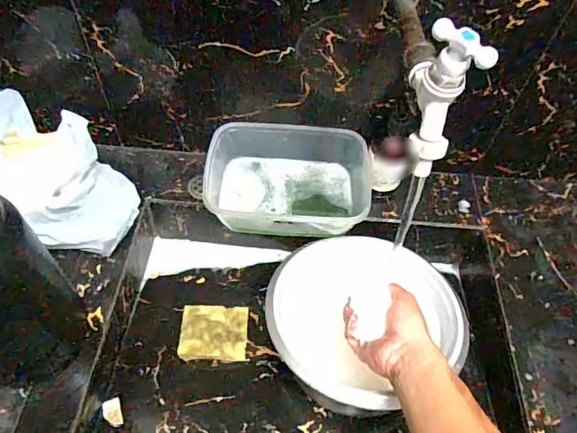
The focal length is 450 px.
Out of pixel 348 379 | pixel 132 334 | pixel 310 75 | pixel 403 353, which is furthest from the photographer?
pixel 132 334

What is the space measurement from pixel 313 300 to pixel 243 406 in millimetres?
181

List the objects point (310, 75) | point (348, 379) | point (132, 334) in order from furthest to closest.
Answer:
point (132, 334), point (310, 75), point (348, 379)

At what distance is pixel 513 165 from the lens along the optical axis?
0.717 metres

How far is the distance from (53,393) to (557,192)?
0.788 m

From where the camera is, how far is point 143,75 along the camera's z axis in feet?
2.073

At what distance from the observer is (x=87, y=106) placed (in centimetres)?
67.8

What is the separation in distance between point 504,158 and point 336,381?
17.63 inches

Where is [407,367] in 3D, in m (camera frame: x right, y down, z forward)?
(0.123, 0.156, 0.464)

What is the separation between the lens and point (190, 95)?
650 mm

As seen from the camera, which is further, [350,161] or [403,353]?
[350,161]

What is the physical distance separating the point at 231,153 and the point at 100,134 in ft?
0.686

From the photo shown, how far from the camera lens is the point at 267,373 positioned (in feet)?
2.149

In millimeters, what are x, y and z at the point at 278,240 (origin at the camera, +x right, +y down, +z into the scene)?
(-16, 39, 741)

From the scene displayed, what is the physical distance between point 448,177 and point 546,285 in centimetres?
21.6

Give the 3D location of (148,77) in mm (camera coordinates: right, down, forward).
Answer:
(-197, -196, 632)

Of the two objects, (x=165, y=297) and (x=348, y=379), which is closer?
(x=348, y=379)

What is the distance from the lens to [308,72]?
608mm

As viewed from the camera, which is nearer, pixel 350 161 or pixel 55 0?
pixel 55 0

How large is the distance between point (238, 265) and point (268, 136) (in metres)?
0.229

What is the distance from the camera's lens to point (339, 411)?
0.616 metres

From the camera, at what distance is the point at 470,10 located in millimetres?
513

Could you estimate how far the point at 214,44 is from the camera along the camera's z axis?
582 millimetres
